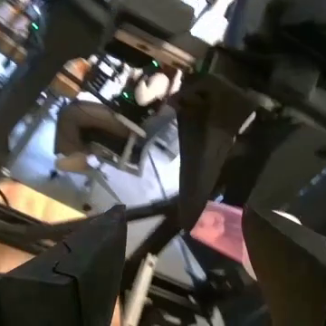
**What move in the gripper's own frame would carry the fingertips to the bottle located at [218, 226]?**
right: 20 mm; down: 23 mm; forward: 31 mm

